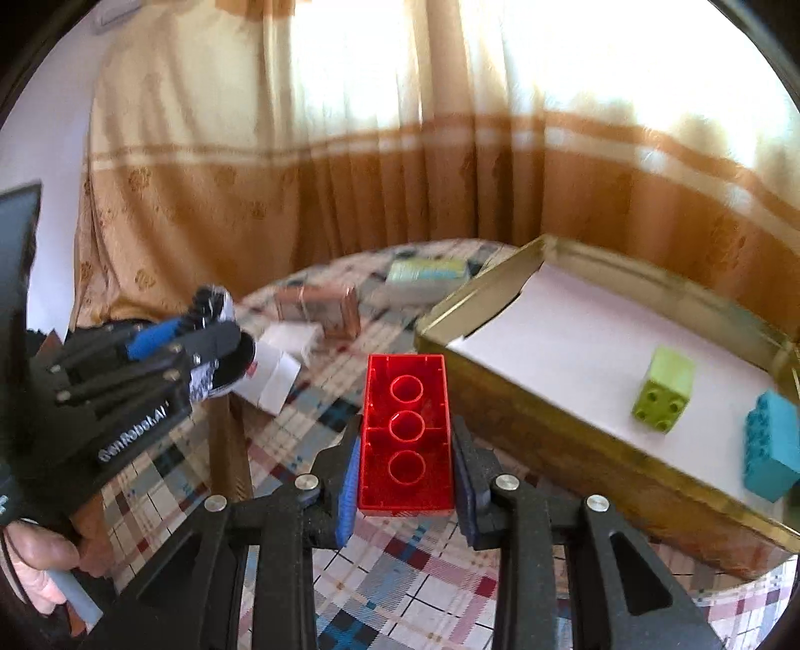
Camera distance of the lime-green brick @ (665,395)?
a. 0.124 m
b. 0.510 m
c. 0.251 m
a.
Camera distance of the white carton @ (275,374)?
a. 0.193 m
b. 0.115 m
a.
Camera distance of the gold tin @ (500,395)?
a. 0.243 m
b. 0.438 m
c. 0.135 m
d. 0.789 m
c.
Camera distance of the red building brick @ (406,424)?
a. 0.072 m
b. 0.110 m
b.
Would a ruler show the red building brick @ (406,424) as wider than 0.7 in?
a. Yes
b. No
a.
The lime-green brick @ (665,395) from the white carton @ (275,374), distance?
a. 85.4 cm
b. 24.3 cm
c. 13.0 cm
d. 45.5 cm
b.
